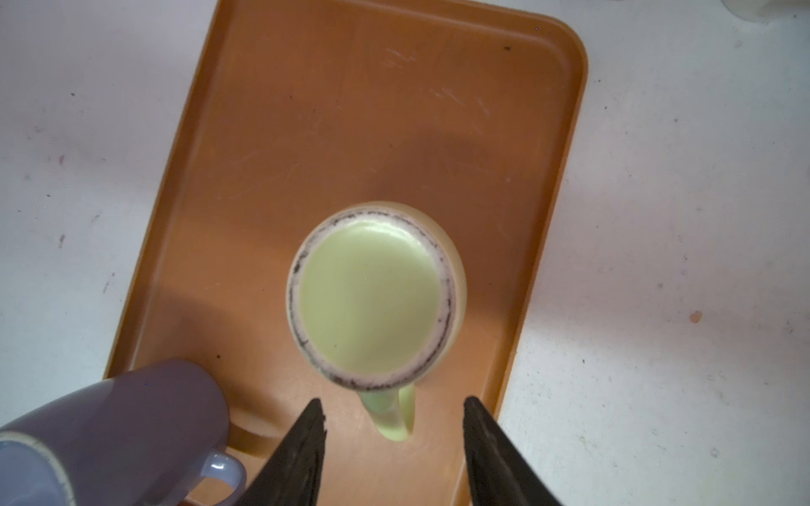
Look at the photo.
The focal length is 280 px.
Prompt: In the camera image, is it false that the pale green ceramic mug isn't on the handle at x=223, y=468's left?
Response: No

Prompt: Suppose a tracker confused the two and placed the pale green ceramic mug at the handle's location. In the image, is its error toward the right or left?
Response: Left

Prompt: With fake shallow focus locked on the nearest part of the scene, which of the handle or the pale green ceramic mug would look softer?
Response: The handle

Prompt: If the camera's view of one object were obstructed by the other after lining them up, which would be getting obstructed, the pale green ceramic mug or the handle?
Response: The handle

